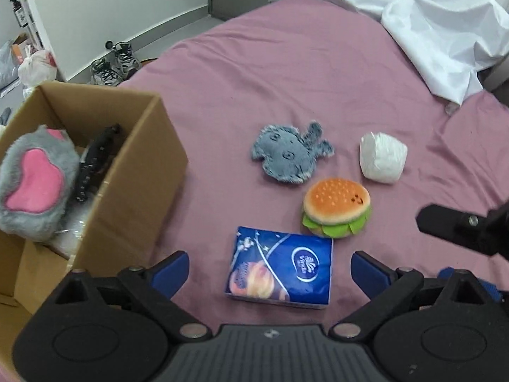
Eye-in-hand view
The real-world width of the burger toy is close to 2.0 inches.
